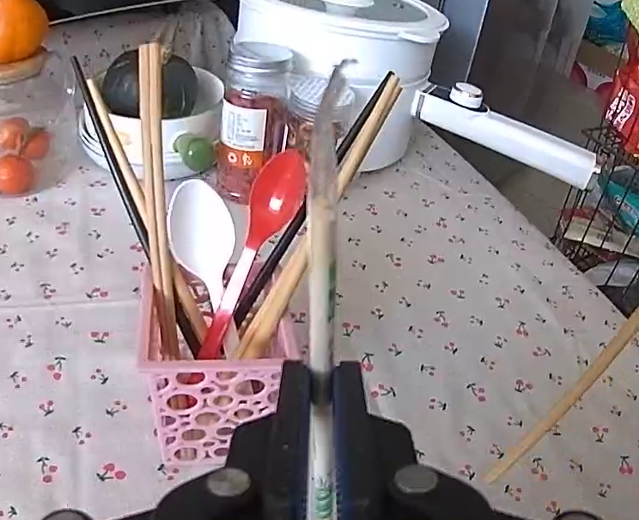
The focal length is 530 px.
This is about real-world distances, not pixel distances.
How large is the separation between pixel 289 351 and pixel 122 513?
14.1 cm

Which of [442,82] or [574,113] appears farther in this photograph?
[574,113]

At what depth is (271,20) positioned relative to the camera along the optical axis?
1.528 ft

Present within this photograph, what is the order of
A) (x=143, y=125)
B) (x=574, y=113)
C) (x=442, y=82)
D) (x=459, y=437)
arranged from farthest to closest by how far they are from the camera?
(x=574, y=113)
(x=442, y=82)
(x=459, y=437)
(x=143, y=125)

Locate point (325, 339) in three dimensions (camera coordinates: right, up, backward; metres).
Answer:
(0.001, -0.018, -0.121)

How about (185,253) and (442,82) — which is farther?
(442,82)

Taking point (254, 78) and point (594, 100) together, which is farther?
point (594, 100)

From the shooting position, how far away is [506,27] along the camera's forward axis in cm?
75.8

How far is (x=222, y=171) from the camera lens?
1.629ft

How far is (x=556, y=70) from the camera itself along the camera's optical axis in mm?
1198

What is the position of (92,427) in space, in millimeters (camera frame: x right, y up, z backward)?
(-143, -106, -300)

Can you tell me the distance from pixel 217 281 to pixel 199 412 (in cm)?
7.1

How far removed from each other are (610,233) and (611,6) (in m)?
2.246

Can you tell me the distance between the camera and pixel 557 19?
0.989m

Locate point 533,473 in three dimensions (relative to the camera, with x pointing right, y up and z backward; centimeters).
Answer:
(14.6, -14.6, -31.9)

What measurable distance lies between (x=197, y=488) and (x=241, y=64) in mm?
405

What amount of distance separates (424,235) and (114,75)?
0.349 metres

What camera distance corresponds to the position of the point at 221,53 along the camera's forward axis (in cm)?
77.0

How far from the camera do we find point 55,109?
18.57 inches

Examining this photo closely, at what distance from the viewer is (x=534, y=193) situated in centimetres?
124.1

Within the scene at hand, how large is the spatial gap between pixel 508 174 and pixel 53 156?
108.2cm

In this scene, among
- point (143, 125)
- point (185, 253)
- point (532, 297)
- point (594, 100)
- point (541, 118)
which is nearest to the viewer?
point (143, 125)

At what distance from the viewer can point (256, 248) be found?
0.904 ft
